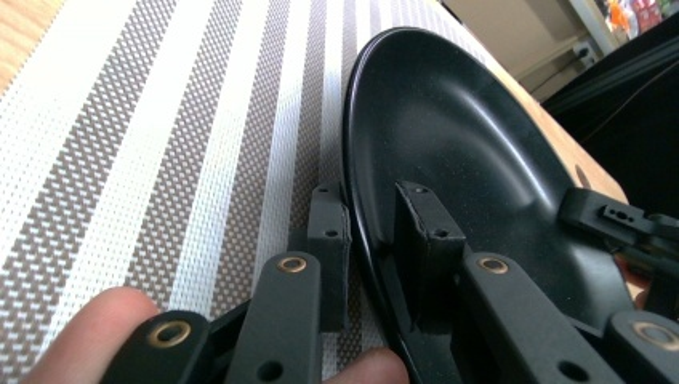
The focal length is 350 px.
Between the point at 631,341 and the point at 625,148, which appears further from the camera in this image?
the point at 625,148

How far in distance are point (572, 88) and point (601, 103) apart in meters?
0.132

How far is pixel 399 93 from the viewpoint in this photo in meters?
0.182

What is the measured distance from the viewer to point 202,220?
0.341 feet

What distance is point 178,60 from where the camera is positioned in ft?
0.388

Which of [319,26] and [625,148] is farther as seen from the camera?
[625,148]

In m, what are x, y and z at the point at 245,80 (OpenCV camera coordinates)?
(-0.036, -0.043, 0.134)

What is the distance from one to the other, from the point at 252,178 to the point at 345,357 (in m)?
0.065

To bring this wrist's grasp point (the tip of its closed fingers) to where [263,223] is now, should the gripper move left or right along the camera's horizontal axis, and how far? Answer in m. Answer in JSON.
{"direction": "left", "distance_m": 0.035}

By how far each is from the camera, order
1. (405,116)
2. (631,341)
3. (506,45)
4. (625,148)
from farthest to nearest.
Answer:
(506,45) > (625,148) > (405,116) > (631,341)

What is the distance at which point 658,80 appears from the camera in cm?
115.5

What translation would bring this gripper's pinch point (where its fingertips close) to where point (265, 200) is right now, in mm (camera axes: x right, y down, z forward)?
(-35, -4, 7)

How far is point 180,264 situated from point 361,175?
2.61 inches

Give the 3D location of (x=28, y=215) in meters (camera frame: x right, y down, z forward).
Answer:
(-0.073, 0.005, 0.081)

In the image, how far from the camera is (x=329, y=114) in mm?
160

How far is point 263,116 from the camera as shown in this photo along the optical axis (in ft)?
0.439

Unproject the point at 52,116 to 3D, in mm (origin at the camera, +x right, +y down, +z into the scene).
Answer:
(-75, -20, 90)

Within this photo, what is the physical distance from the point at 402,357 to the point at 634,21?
6.339ft

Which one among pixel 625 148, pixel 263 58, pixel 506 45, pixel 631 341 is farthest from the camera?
pixel 506 45

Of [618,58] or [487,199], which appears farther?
[618,58]

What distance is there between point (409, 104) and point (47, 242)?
6.25 inches

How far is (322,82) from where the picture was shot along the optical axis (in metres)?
0.166

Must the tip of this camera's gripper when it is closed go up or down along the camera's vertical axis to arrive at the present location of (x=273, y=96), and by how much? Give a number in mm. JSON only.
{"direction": "up", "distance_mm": 46}

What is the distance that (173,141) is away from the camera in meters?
0.107

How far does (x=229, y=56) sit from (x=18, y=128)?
0.071 meters

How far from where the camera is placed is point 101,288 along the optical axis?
8.2 cm

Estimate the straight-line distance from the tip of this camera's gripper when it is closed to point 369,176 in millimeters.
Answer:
25
